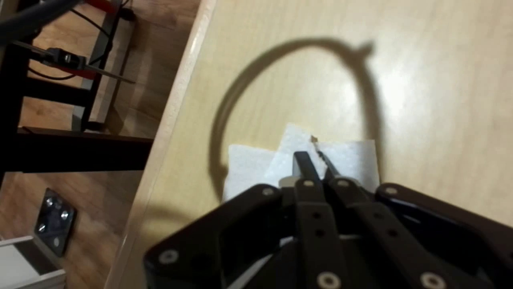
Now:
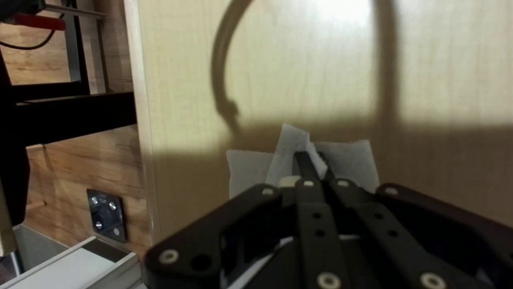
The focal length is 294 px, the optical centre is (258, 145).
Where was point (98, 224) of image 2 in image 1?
[41, 227]
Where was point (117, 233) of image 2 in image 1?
[56, 244]
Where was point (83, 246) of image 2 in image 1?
[16, 244]
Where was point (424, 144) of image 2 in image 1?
out of view
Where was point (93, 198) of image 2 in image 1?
[48, 199]
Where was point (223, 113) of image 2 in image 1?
out of view
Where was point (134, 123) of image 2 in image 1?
[120, 169]
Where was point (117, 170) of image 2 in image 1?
[85, 182]
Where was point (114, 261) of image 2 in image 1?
[39, 274]
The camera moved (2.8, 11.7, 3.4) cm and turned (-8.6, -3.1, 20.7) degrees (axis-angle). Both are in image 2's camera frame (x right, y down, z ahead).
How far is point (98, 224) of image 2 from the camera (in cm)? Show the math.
Match in image 1: (41, 227)
Lens distortion: small
With the camera's turn undone = (41, 227) rotated by (8.6, 3.1, -20.7) degrees = (105, 242)
Disparity in y = 242 - 224 = 18 px
Pixels from centre = 242 - 145 = 97 px
Depth = (focal length × move down - pixels from centre × move ahead) / disparity = (294 × 11.7 - 97 × 3.4) / 18 = (3439.8 - 329.8) / 18 = 3110 / 18 = 172.8 cm
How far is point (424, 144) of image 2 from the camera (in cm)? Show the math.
Match in image 1: out of view, so can't triangulate
Depth by eye ≈ 14.8 cm
